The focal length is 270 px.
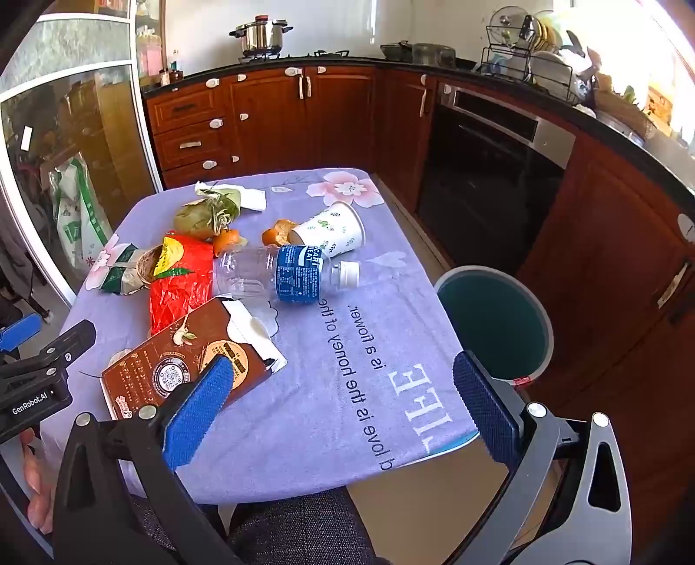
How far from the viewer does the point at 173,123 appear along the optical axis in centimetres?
97.5

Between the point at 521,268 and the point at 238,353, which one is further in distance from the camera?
the point at 521,268

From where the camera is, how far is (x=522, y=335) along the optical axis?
421 millimetres

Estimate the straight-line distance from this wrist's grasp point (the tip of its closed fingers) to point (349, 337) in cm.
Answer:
15.5

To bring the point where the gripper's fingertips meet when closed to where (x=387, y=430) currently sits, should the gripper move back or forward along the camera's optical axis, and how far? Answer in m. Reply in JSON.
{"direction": "forward", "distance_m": 0.082}

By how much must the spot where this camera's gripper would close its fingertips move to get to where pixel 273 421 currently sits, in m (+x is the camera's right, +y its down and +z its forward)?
(-0.066, 0.093, 0.084)

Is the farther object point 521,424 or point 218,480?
point 218,480

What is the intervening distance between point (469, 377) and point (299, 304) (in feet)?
0.796

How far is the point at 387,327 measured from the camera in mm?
293

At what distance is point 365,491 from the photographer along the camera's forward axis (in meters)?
0.520

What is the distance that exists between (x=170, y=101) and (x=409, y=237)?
137.0 centimetres

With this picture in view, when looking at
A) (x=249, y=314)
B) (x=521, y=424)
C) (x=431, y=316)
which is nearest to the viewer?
(x=521, y=424)

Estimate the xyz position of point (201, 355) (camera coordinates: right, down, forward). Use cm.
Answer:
(-13.7, 7.3, 22.3)

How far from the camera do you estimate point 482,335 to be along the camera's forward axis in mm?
509

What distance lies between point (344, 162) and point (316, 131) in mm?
254

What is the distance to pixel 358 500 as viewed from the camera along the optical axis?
504 millimetres

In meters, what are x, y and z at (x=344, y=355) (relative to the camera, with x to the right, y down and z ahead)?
(0.000, 0.078, 0.267)

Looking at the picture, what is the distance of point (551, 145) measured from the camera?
0.408 meters

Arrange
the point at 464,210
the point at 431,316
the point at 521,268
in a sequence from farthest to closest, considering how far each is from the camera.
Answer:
the point at 464,210, the point at 521,268, the point at 431,316

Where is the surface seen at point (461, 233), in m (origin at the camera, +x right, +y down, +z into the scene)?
(0.413, -0.162, 0.867)

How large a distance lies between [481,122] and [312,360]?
0.777 metres

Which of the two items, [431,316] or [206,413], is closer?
[206,413]

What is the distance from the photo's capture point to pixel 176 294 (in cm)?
26.9

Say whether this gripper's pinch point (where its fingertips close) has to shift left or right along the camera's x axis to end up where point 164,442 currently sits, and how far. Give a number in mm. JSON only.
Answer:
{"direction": "left", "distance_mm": 51}

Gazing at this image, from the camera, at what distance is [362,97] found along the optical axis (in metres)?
1.161

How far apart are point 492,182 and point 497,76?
1.624 ft

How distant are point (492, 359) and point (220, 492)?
0.544m
